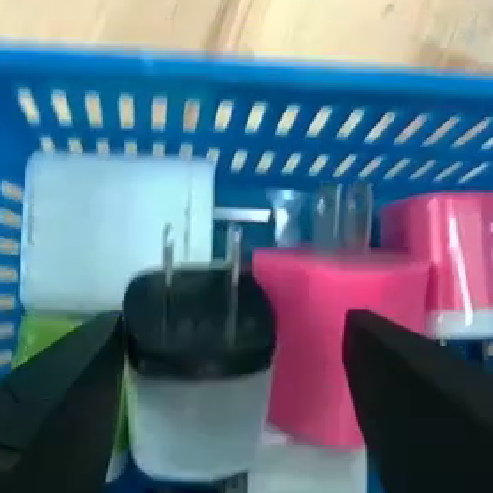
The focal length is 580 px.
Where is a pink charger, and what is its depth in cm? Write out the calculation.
Location: (458, 227)
Edge pixels: (448, 191), (461, 340)
Size in pixels = √((461 − 448)² + (340 − 191)²) = 150 px
Actual size ≈ 3.4 cm
Distance from the camera = focal length × actual size ÷ size in pixels = 580 × 3.4 ÷ 150 = 13.1 cm
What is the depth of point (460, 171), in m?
0.141
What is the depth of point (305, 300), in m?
0.118
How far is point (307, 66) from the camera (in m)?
0.107
